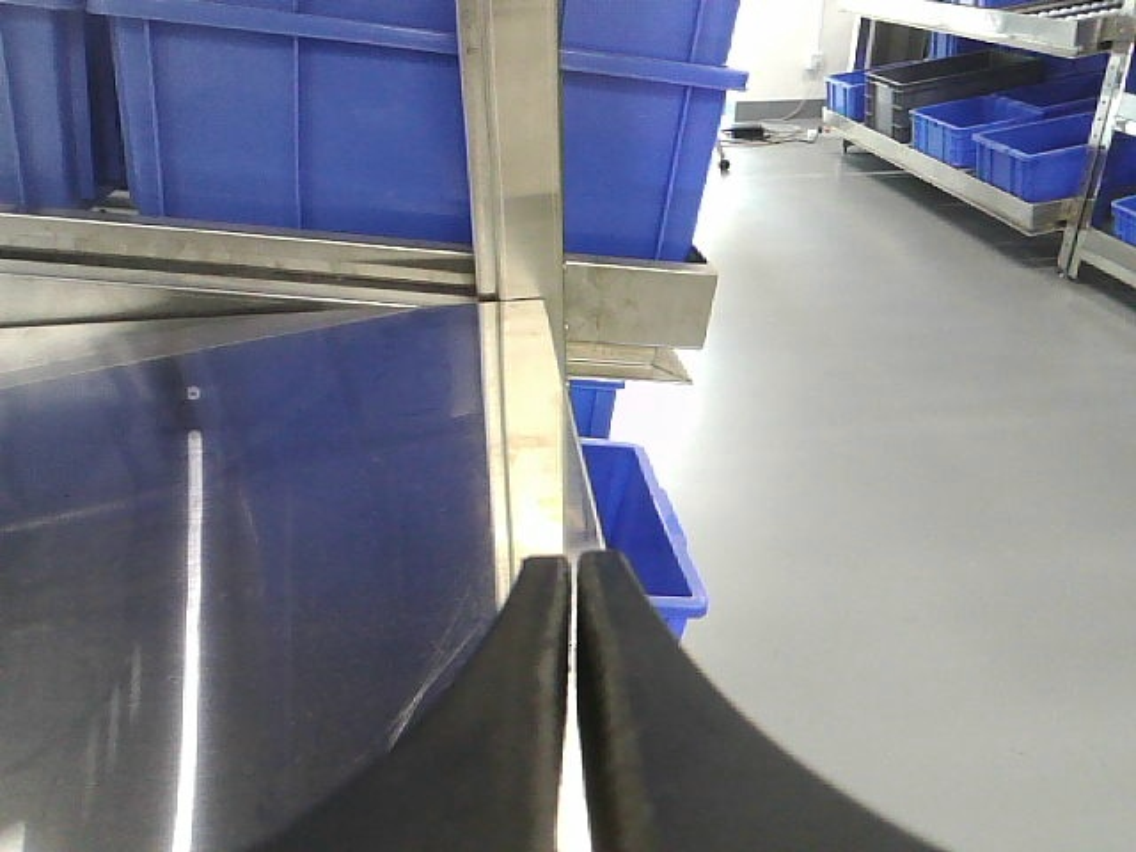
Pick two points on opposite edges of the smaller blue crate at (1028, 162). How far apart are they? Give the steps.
True size ≈ 37.8 cm
Opposite edges: (976, 170), (1087, 154)
Size in pixels = √((1087 − 976)² + (170 − 154)²) = 112 px
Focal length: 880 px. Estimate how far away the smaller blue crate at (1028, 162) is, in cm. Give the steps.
Distance = focal length × true size / size in pixels = 880 × 37.8 / 112 = 297.0 cm
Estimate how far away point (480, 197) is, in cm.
61.5
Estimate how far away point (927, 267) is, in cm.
301.3
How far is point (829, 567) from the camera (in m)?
1.596
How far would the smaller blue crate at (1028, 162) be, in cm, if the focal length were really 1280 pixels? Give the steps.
Distance = focal length × true size / size in pixels = 1280 × 37.8 / 112 = 432.0 cm
